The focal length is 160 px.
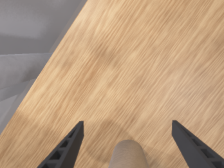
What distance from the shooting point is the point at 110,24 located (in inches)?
9.61

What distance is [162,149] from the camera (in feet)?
0.93

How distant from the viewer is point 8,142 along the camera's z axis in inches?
12.06

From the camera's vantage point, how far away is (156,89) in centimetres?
26.0

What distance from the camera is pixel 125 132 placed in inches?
11.09

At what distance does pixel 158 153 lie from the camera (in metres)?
0.28

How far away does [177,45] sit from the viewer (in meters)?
0.24

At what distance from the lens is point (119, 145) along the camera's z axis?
0.28m
